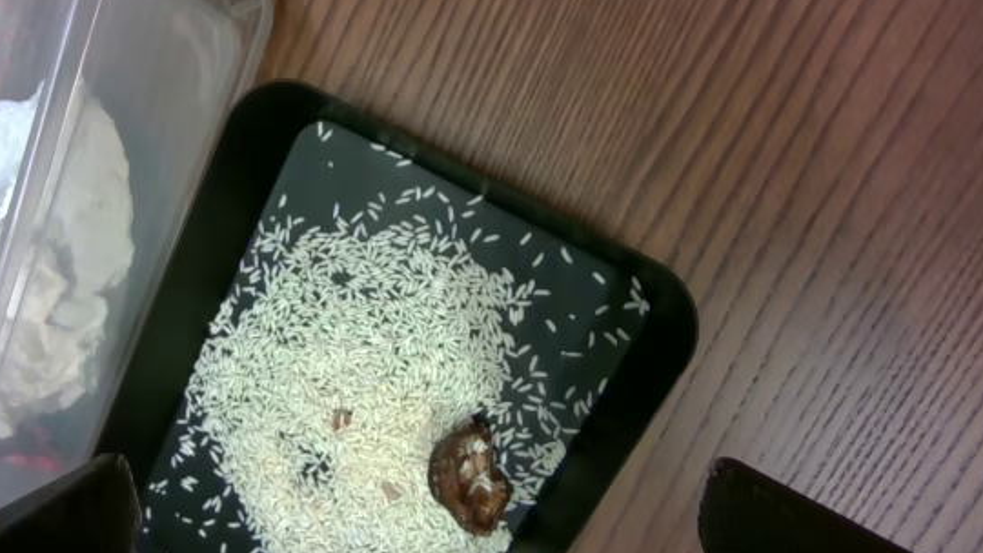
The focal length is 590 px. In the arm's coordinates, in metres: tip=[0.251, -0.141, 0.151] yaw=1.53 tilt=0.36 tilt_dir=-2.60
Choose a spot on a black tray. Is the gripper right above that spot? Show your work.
Black tray: pixel (667, 341)
Going straight down, the gripper lands at: (492, 308)
Offset right in the image: about 0.068 m
Offset up in the image: about -0.007 m
Image right, in the arm's axes = (cos(yaw), sin(yaw)) = (cos(1.53), sin(1.53)) = (0.041, 0.999)
Image up, in the arm's axes = (-sin(yaw), cos(yaw)) = (-0.999, 0.041)
Move = offset right * image right + offset up * image up = 0.068 * (0.041, 0.999) + (-0.007) * (-0.999, 0.041) = (0.010, 0.068) m
Goal = tip + move = (0.251, -0.141) + (0.010, 0.068) = (0.261, -0.073) m
Length of the move = sqrt(0.010^2 + 0.068^2) = 0.069 m
Lined up (within 0.02 m)? 0.069 >= 0.02, so no
